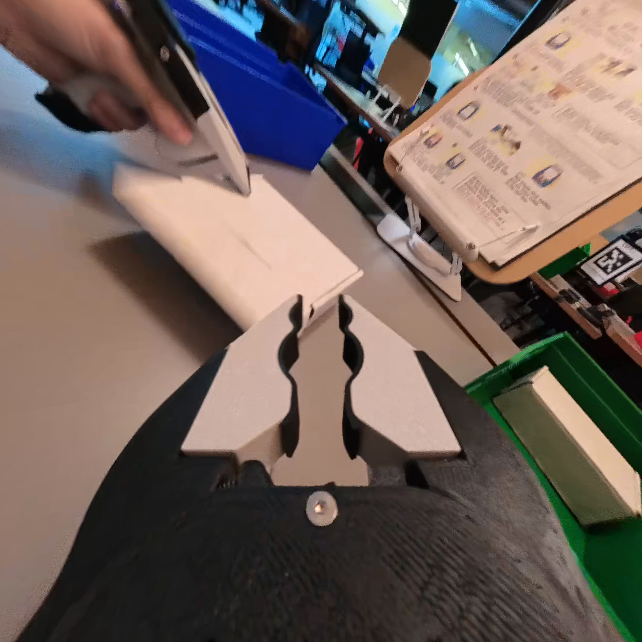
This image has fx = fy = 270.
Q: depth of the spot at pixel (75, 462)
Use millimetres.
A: 131 mm from the camera.
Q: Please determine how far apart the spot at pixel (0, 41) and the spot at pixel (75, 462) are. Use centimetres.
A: Looks like 27.3 cm.
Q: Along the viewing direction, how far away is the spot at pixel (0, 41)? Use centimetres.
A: The spot at pixel (0, 41) sits about 17.7 cm away.
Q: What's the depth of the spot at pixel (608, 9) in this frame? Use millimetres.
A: I'd say 408 mm.
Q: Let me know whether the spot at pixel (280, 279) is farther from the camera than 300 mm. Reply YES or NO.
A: NO
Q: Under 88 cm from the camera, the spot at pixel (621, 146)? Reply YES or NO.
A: YES
